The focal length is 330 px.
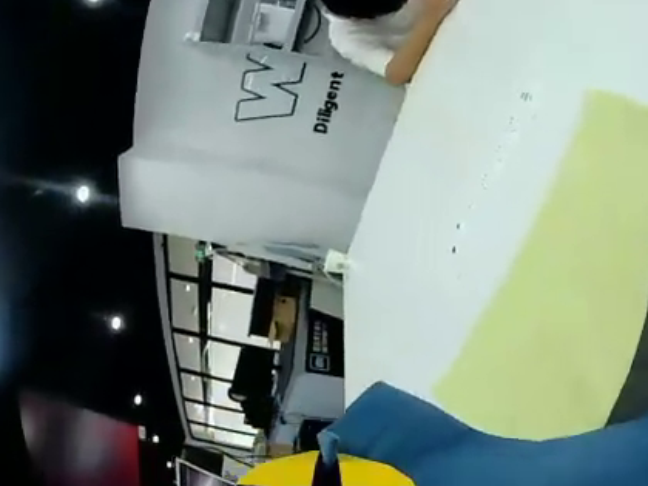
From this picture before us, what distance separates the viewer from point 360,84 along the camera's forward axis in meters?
2.282

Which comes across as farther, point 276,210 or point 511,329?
point 276,210

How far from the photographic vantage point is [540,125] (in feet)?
0.911

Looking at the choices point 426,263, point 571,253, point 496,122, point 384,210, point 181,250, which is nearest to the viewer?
point 571,253

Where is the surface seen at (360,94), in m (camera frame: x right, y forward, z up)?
(0.279, 2.321, 1.153)

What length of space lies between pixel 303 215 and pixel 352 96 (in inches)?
41.22

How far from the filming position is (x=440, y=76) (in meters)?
0.612

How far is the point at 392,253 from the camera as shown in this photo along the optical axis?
68.2 centimetres

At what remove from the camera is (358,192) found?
2600 mm

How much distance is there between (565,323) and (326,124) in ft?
8.017

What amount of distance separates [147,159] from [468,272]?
9.185ft

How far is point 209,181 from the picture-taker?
256.0 cm

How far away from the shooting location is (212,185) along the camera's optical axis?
257.2 cm

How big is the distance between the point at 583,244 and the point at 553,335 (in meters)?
0.078

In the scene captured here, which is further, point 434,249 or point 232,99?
point 232,99

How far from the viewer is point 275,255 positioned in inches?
102.11

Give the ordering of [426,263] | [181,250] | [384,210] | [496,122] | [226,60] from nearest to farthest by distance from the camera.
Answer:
[496,122] < [426,263] < [384,210] < [226,60] < [181,250]

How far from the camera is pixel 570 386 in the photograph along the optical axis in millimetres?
169

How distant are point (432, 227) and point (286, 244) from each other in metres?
2.244

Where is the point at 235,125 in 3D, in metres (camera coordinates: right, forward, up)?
(-0.682, 2.411, 0.954)

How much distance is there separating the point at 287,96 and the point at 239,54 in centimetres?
51.7

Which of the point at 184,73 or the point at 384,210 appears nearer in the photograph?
the point at 384,210

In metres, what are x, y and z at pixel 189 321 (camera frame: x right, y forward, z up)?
(-1.851, 4.090, -1.028)
